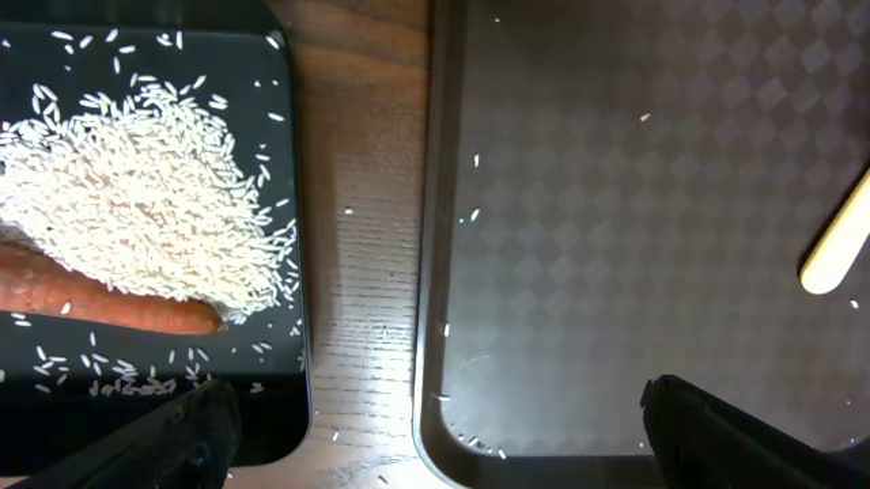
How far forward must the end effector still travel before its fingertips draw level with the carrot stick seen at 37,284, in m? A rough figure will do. 0.08 m
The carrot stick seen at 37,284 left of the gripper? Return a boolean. true
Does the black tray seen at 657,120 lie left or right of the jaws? right
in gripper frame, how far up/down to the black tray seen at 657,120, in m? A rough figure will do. up by 0.04 m
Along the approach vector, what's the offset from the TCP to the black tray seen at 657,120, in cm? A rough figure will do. 14 cm
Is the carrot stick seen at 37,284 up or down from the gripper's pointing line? down
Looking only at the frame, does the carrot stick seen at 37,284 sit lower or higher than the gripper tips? higher
